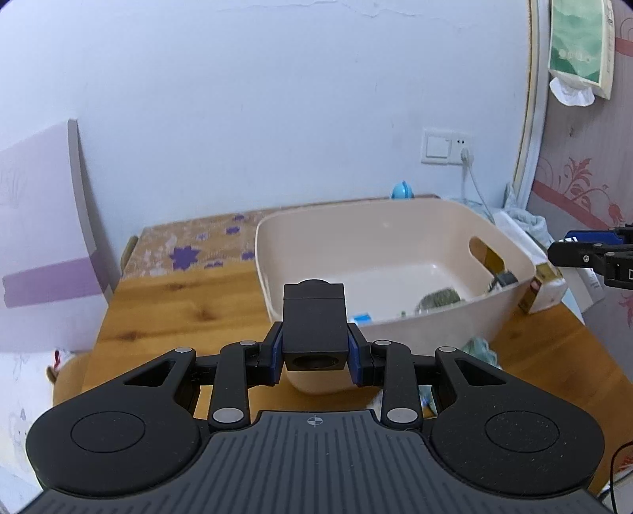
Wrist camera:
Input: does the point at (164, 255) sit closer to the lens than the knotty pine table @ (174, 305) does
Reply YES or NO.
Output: NO
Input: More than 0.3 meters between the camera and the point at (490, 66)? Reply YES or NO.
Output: YES
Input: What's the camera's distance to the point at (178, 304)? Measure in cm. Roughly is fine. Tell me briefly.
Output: From where the picture was taken, the point at (178, 304) is about 40 centimeters away.
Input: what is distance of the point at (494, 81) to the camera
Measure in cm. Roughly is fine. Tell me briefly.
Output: The distance between the lens and the point at (494, 81) is 59 centimeters.
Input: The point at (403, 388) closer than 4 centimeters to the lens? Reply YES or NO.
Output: NO
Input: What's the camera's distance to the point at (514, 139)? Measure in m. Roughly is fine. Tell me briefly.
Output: The estimated depth of the point at (514, 139) from the camera is 0.71 meters.
